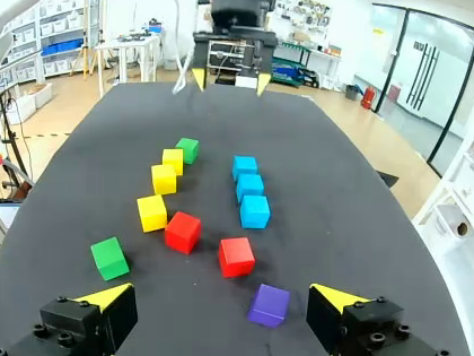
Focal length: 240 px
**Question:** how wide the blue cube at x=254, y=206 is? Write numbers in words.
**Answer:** Thirty-six millimetres

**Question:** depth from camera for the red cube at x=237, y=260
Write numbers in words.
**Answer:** Two hundred thirty-two millimetres

